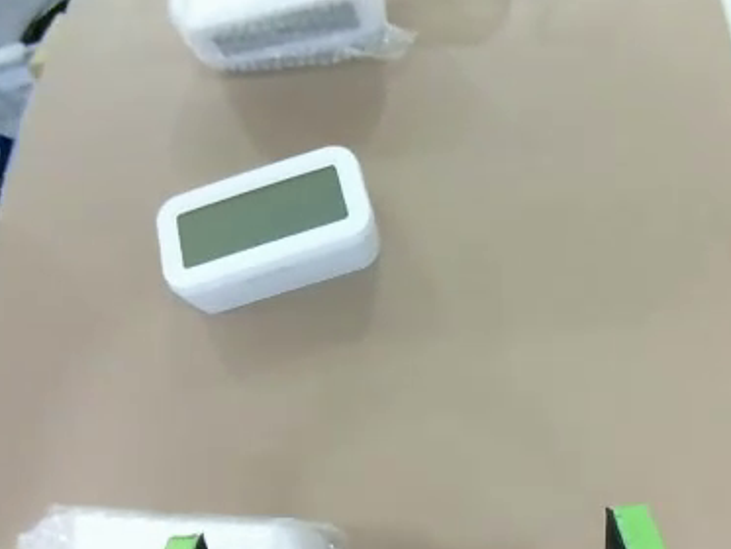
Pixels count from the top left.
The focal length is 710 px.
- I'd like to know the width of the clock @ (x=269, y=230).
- 8.0 cm
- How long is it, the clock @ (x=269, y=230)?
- 13.8 cm
